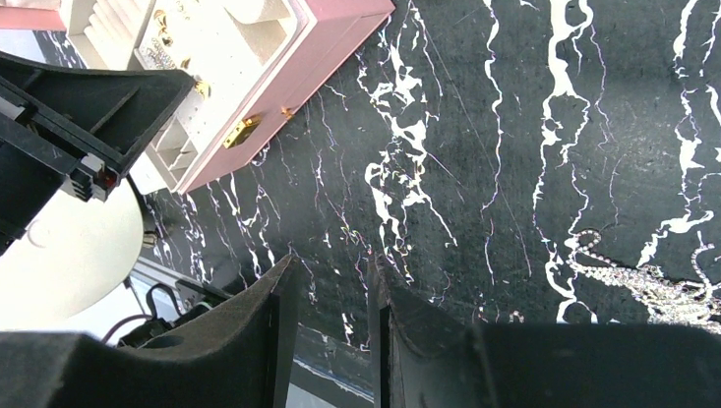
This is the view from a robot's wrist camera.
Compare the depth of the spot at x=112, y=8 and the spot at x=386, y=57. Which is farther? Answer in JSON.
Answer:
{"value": "spot at x=112, y=8"}
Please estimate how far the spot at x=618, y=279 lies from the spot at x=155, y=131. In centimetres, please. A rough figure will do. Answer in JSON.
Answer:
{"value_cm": 29}
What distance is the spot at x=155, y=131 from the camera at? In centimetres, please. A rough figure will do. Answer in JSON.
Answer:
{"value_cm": 26}
